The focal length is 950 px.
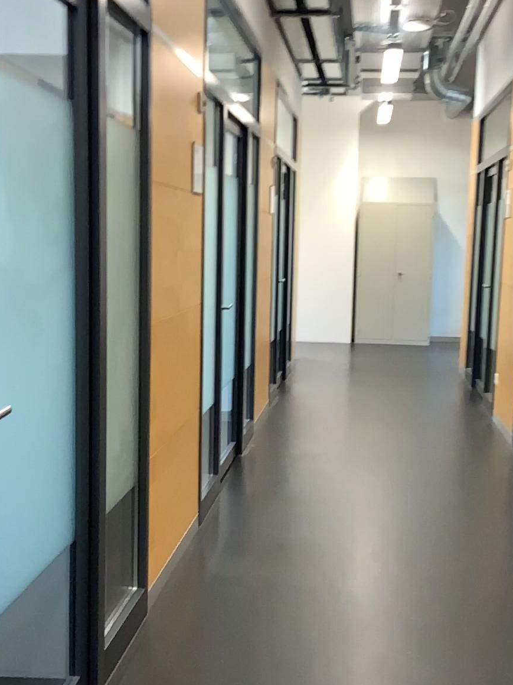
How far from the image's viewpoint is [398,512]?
4.76m

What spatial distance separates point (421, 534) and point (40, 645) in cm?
210

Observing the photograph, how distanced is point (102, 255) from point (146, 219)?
0.76 meters

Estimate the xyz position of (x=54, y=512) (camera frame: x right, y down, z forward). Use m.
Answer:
(-0.56, 0.47, 2.60)

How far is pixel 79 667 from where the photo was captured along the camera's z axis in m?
2.80

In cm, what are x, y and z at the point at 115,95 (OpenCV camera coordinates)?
(-50, -87, 338)

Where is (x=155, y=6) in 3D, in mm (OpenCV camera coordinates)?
(-353, -1171, 3334)

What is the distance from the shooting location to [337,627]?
336 centimetres

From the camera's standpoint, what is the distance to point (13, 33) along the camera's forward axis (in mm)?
3686

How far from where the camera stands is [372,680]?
2952 mm

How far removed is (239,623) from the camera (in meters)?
3.39

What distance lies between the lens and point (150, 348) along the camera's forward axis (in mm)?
3546

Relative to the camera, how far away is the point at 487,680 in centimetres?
297

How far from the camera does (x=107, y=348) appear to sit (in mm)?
2869

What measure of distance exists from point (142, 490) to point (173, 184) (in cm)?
116
